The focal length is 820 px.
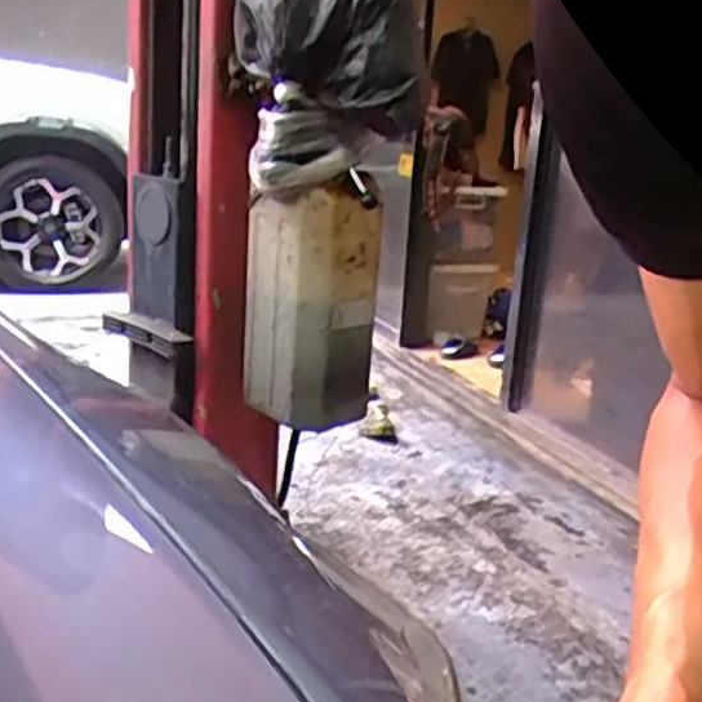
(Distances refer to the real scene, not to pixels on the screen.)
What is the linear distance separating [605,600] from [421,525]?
532 mm

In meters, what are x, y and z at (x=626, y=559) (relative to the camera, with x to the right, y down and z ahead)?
(0.705, 0.534, 2.095)

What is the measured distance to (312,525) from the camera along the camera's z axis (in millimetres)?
2217

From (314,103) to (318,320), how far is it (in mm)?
350

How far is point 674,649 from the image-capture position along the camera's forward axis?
0.348 m

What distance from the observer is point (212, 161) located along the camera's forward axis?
1.473 m

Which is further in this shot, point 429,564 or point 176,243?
point 429,564

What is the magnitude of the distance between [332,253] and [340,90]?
26.3cm

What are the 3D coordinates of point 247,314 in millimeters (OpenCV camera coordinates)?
(-191, -68, 1524)

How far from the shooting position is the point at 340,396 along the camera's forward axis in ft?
4.757

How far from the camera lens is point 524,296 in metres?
2.927

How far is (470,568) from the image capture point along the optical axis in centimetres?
201.8

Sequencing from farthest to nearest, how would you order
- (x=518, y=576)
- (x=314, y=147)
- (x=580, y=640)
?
(x=518, y=576)
(x=580, y=640)
(x=314, y=147)

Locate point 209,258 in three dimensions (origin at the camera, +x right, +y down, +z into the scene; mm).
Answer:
(-255, -167, 1499)

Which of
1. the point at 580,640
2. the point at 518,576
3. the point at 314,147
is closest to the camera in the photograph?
the point at 314,147

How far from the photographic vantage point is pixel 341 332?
1407 mm

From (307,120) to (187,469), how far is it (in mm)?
598

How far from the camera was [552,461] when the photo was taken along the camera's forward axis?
2714 millimetres

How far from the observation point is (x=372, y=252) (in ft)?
4.722

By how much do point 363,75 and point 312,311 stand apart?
0.381 metres

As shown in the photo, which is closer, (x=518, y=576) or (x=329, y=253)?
(x=329, y=253)

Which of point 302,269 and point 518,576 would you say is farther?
point 518,576

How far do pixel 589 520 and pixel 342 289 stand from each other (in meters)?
1.288
